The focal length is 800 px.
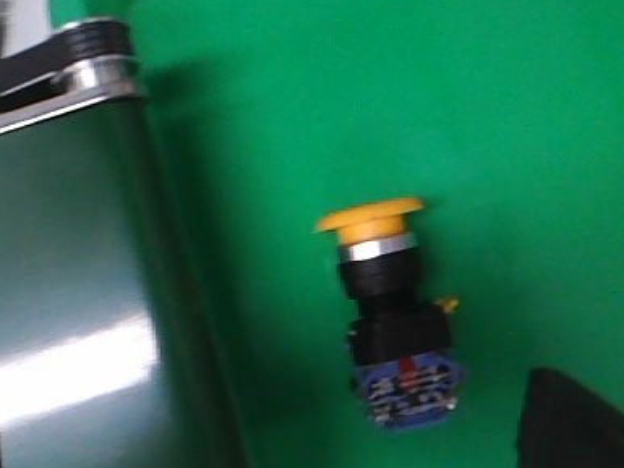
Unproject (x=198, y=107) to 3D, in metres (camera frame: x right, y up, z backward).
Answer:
(-0.043, 0.048, -0.300)

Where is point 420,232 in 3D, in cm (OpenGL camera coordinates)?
(4.0, 0.1, -30.2)

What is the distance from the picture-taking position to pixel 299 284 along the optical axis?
0.295 metres

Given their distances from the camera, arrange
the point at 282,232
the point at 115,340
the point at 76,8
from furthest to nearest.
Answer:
the point at 282,232 > the point at 76,8 > the point at 115,340

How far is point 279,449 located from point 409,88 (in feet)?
0.469

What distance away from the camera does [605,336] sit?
0.301 metres

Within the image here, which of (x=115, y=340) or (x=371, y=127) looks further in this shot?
(x=371, y=127)

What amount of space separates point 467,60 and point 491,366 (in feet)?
0.380

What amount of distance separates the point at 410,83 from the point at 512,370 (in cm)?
11.3

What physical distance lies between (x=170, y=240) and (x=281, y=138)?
0.273ft

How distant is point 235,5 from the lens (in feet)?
1.008

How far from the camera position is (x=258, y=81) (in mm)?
304

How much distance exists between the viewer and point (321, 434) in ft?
0.949

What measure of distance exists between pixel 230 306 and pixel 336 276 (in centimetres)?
4.1

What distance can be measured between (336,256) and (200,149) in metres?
0.065

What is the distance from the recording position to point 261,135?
0.301 m

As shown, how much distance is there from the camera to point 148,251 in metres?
0.230

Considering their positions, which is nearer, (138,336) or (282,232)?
(138,336)

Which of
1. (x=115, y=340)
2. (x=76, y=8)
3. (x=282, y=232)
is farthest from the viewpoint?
(x=282, y=232)

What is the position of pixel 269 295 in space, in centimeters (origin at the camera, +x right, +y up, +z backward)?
(-1.6, -2.3, -29.4)

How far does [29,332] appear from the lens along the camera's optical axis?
0.224 m

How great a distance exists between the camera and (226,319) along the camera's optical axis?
291mm
